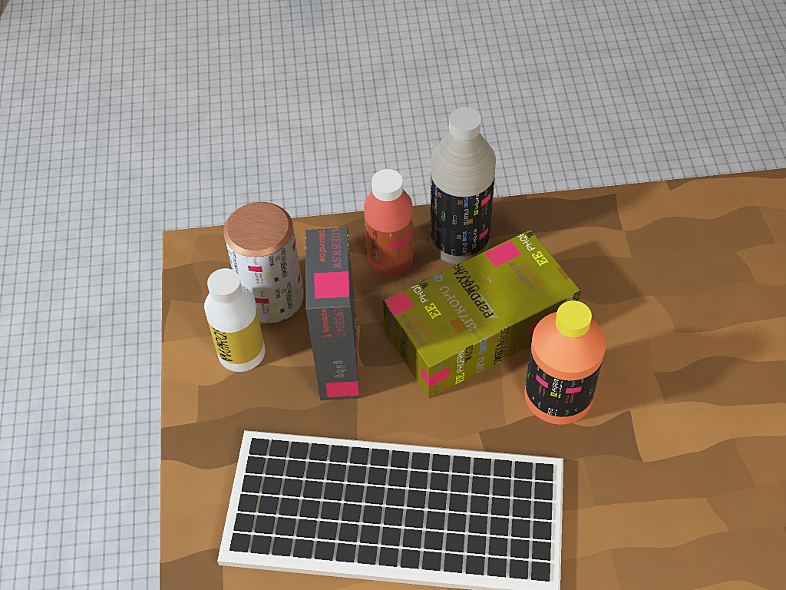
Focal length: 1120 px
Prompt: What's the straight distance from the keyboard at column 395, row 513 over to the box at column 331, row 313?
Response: The distance is about 7.6 inches.

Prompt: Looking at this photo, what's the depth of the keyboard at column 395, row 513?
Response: Estimated at 39.6 inches.

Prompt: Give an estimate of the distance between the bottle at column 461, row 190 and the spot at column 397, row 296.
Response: It comes to 4.7 inches.

